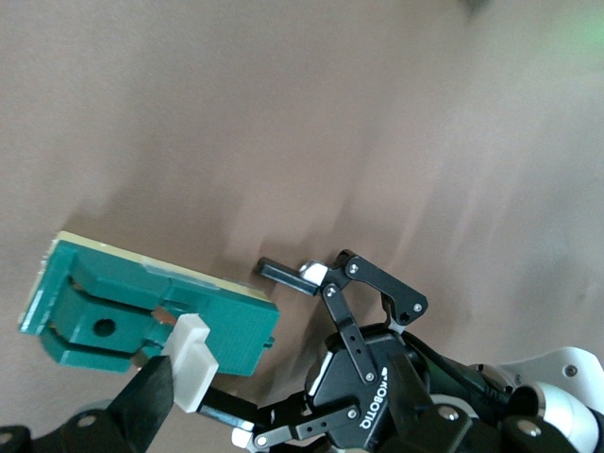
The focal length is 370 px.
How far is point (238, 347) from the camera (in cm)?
20.4
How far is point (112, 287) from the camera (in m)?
0.151
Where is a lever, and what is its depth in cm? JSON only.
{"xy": [194, 373], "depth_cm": 14.0}
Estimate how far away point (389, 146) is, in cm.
25.5
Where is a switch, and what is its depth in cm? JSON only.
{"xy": [132, 308], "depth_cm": 15.9}
